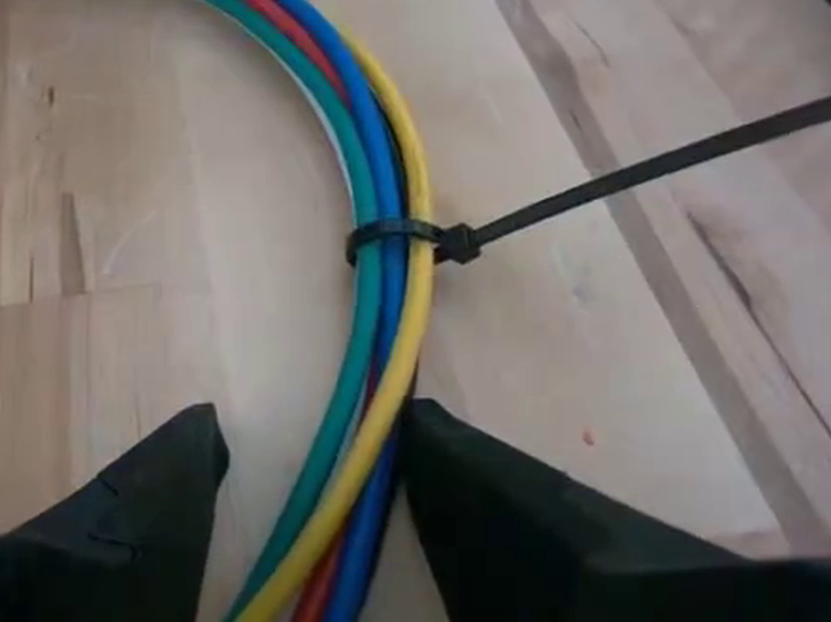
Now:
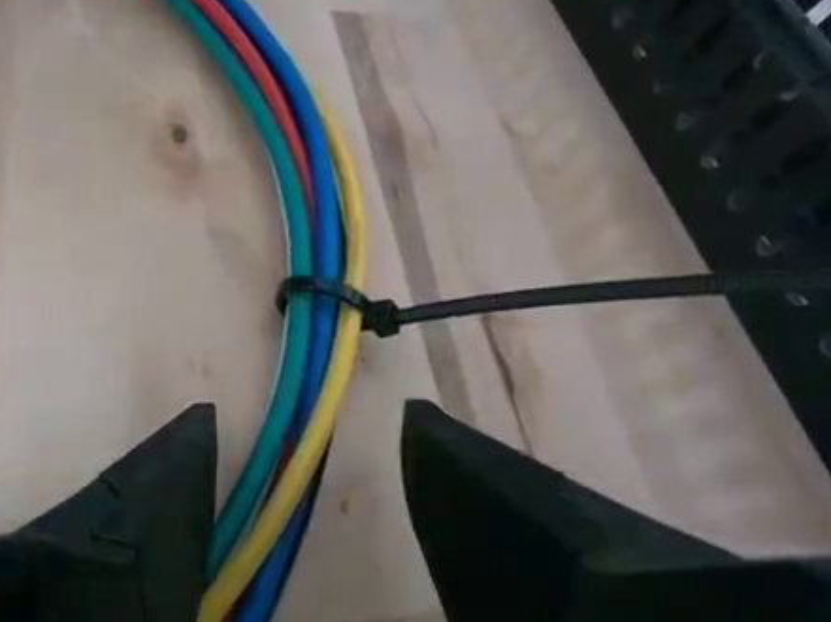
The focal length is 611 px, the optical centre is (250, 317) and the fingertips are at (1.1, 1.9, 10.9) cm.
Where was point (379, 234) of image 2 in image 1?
[562, 165]
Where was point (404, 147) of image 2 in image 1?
[574, 73]
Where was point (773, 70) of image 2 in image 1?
out of view
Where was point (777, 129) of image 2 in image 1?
out of view
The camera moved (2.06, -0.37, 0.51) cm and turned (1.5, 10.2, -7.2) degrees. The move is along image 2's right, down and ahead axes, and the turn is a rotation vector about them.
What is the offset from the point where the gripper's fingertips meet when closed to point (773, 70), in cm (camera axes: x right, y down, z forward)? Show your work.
In image 1: out of view, so can't triangulate
Depth ≈ 15.4 cm
Right of the camera ≈ 13.4 cm
Down from the camera ≈ -6.3 cm
Offset = (right, down, depth) − fingertips = (13.4, -6.3, 15.4) − (1.1, 1.9, 10.9) = (12.3, -8.2, 4.5) cm
Between the fingers? no
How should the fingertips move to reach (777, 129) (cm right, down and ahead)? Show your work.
In image 1: out of view, so can't triangulate
Depth ≈ 15.5 cm
Right of the camera ≈ 13.6 cm
Down from the camera ≈ -4.9 cm
Offset = (right, down, depth) − fingertips = (13.6, -4.9, 15.5) − (1.1, 1.9, 10.9) = (12.5, -6.8, 4.6) cm
Between the fingers? no
